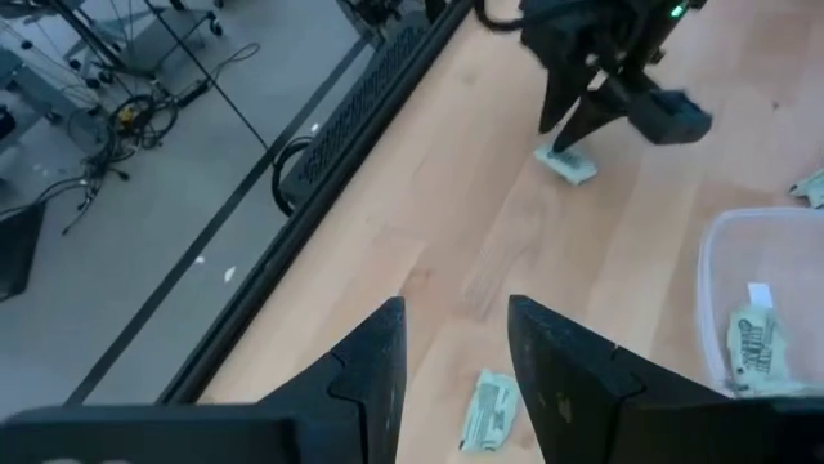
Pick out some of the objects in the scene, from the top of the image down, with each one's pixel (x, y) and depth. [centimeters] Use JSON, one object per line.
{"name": "black cable bundle", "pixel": [129, 126], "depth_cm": 227.0}
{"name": "black cable bundle", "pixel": [296, 146], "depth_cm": 142.1}
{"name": "clear plastic container", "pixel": [782, 249], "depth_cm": 29.5}

